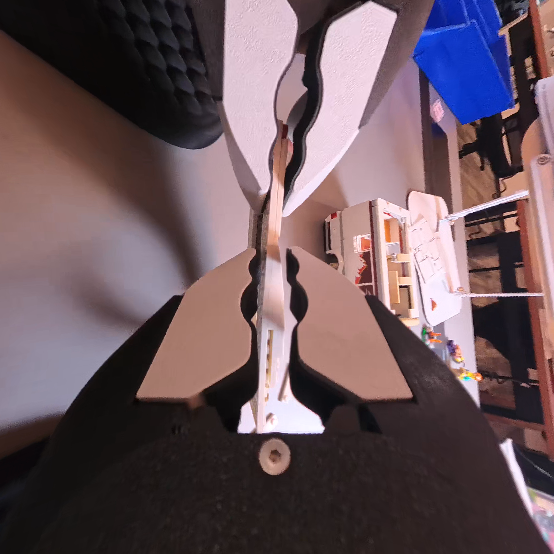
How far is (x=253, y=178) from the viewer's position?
0.127 meters

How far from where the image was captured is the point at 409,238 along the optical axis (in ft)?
0.927

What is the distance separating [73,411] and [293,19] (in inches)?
5.51

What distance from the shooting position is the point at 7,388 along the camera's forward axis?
0.440 feet

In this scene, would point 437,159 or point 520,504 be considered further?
point 437,159

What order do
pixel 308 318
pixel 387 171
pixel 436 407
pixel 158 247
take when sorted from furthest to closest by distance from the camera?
pixel 387 171, pixel 158 247, pixel 308 318, pixel 436 407

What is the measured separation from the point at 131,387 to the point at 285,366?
0.632 ft

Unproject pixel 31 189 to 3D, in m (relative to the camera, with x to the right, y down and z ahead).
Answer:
(-0.137, -0.049, 0.146)

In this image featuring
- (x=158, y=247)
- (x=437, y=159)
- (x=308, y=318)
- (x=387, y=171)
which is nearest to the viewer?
(x=308, y=318)

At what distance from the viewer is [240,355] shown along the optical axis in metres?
0.074

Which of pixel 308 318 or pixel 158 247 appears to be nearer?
pixel 308 318

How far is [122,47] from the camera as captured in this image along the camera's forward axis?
0.534ft

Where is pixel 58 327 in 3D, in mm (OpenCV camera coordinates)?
(-121, 28, 149)

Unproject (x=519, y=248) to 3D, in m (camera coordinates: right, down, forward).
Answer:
(1.309, -0.160, 1.457)

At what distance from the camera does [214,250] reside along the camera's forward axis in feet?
0.699

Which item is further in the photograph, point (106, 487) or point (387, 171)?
point (387, 171)

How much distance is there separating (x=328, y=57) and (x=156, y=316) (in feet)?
0.387

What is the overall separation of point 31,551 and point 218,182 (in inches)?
8.52

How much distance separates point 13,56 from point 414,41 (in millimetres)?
209

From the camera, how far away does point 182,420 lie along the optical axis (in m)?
0.061

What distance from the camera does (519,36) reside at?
1.525 meters

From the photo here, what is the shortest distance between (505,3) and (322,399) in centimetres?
537.9

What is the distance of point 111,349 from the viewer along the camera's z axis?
16.3 cm
